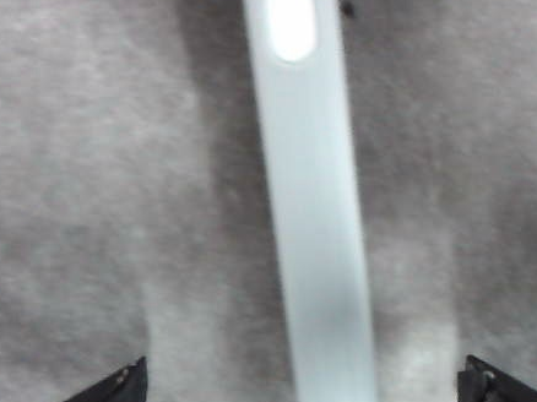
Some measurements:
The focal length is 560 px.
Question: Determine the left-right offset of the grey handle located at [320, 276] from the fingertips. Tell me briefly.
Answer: 0.4 centimeters right, more or less.

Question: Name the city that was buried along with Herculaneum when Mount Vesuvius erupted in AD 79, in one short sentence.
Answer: The city was Pompeii.

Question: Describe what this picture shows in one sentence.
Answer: A long, pale grey strip with a bright white rounded mark near its top lies on a mottled grey surface, with dark gripper tips at the lower corners.

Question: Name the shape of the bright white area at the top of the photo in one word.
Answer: Oval

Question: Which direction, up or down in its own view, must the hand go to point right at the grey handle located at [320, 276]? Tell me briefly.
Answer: In the picture, up.

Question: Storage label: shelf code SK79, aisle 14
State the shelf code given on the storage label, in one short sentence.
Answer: The shelf code is SK79.

